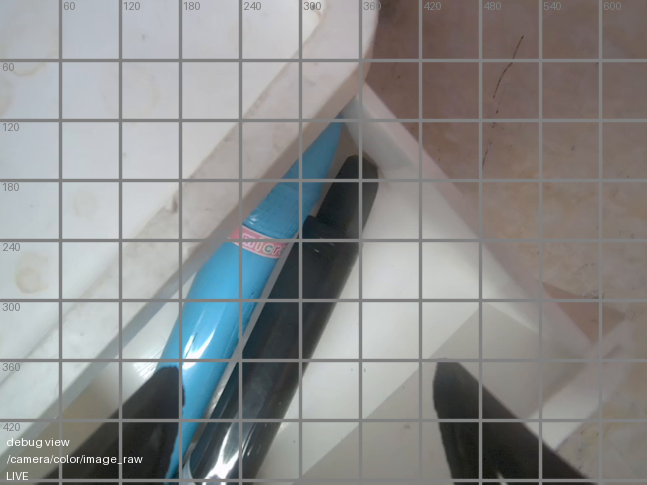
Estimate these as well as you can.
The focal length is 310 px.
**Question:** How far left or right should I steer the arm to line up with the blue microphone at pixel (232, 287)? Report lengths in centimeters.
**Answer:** 3 centimetres left.

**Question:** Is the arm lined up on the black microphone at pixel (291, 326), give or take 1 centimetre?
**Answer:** No.

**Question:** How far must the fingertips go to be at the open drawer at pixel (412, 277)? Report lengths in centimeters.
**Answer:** 10 centimetres.

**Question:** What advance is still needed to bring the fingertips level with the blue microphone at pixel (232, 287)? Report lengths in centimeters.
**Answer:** 5 centimetres.

